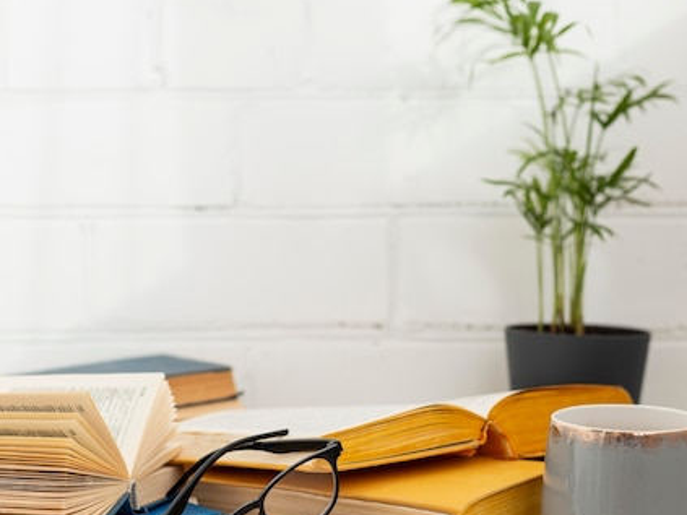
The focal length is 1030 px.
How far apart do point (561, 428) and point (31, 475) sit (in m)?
0.38

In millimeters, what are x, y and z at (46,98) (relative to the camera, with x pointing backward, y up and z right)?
(-1216, 187, -349)

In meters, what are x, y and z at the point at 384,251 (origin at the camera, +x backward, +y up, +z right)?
(-1.21, 0.01, 0.05)

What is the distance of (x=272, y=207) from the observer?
121 centimetres

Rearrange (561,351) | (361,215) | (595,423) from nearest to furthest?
(595,423) < (561,351) < (361,215)

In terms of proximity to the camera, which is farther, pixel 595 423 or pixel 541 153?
pixel 541 153

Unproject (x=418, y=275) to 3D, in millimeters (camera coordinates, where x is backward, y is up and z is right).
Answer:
(-1207, -21, 88)

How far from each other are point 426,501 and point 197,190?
0.59 m

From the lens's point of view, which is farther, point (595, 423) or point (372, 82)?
point (372, 82)

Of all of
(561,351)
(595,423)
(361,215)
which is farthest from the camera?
(361,215)

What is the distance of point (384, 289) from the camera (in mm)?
1210

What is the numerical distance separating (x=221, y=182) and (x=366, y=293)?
21 centimetres

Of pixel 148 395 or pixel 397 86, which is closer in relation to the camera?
pixel 148 395

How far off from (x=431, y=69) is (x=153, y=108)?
12.9 inches

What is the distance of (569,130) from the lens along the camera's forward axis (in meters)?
1.20

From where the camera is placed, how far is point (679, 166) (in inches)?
46.8

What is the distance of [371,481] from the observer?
796 millimetres

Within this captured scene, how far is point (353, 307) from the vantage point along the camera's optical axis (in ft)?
3.98

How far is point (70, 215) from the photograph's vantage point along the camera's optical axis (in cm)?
122

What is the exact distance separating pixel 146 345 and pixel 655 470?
27.3 inches

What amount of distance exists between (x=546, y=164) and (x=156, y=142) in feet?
1.49

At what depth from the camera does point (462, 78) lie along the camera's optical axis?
1198 millimetres

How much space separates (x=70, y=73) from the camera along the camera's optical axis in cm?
121
